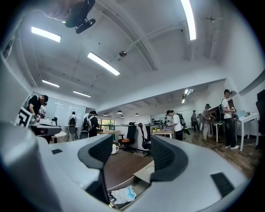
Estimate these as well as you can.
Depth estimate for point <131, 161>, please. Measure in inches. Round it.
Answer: About 18 inches from the camera.
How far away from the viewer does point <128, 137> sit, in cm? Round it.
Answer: Approximately 226 centimetres.
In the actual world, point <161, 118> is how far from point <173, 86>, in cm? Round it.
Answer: ~354 centimetres
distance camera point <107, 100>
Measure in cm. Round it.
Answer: Roughly 462 centimetres.
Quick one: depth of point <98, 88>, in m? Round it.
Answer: Approximately 4.50 metres.
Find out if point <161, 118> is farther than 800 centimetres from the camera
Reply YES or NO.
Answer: NO.
